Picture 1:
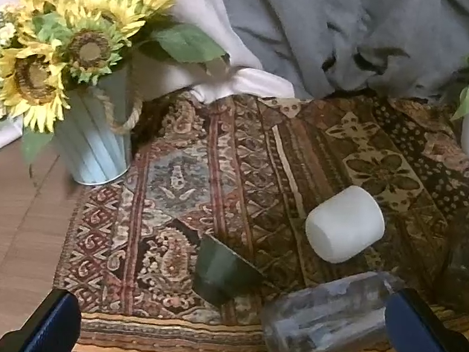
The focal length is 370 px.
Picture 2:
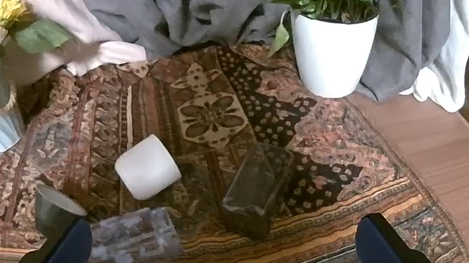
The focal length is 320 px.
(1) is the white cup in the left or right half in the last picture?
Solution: Left.
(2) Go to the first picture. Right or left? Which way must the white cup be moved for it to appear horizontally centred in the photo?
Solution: Left.
